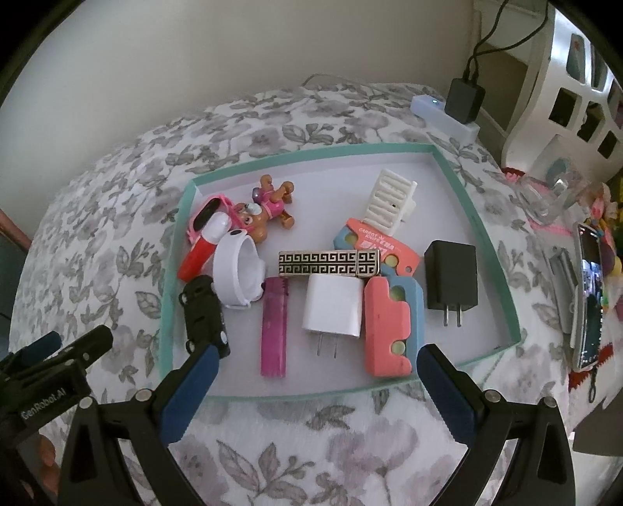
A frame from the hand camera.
Operator: I'd like the distance from the camera to the shallow teal-rimmed box seen at (187, 198). Answer in a sentence.
Robot: From where the picture was taken, the shallow teal-rimmed box seen at (187, 198) is about 23.5 centimeters away.
Operator: How far back from the lens is the white charger seen at (333, 307)? Answer in a sentence.
Robot: The distance between the lens and the white charger seen at (333, 307) is 16.6 centimeters.
Operator: I need to know if the toy dog seen at (265, 212) is closer than 10 centimeters to the camera. True or false?
Robot: False
Operator: Tell me how far into the scene the white power strip seen at (444, 116) sits, measured from the camera. Answer in a sentence.
Robot: The image puts the white power strip seen at (444, 116) at a depth of 26.8 centimeters.
